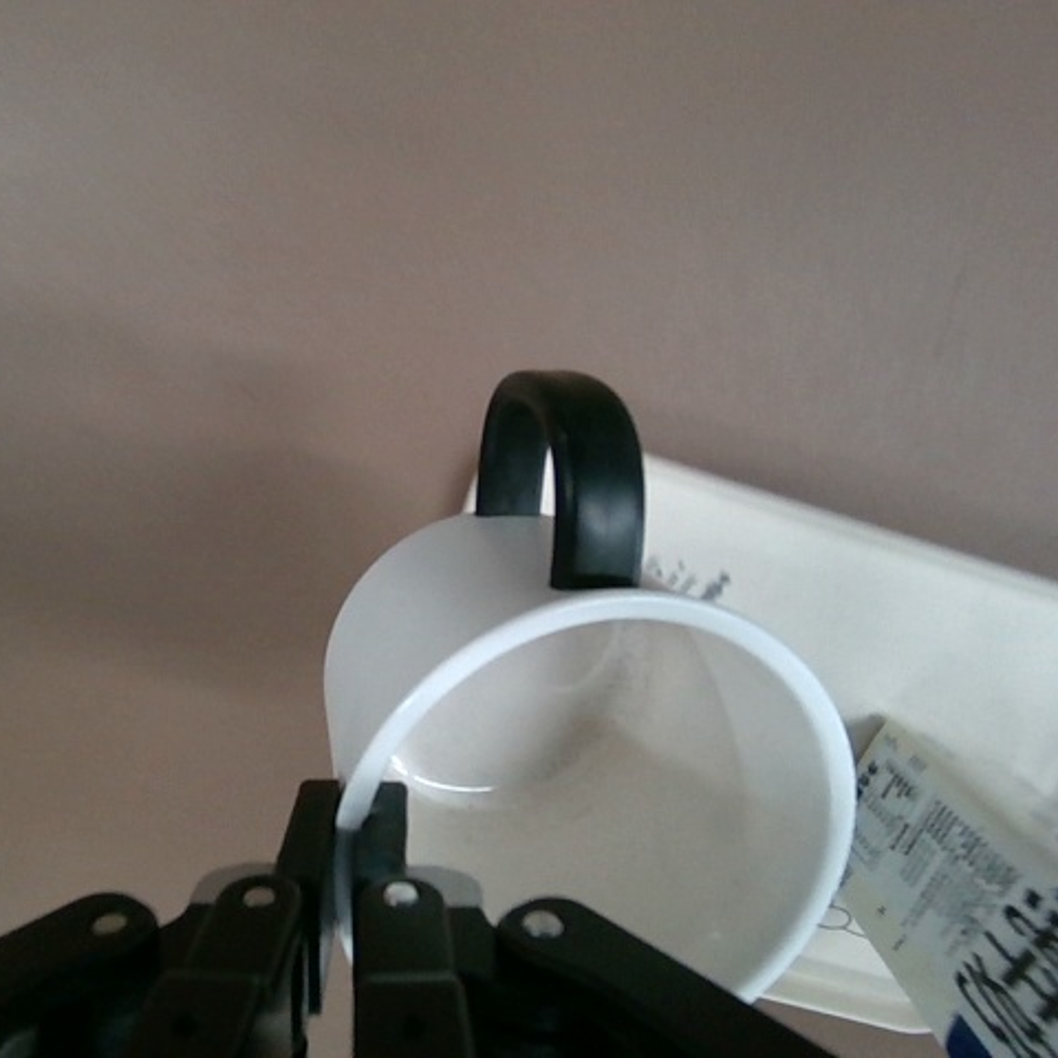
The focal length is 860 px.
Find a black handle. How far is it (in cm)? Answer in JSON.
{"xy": [565, 477], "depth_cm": 14.1}
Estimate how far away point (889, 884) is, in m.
0.329
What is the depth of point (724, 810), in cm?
17.5
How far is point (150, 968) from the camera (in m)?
0.111
